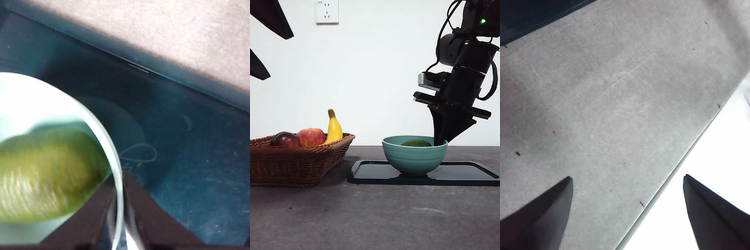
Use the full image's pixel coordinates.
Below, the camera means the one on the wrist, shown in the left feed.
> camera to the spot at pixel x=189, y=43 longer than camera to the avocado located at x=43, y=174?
yes
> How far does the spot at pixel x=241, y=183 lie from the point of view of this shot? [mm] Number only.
155
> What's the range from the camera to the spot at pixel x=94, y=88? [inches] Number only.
7
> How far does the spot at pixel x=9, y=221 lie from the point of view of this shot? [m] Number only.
0.13
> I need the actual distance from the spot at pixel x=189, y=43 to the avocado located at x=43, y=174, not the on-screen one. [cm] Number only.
12
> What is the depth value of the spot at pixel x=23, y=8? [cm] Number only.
17
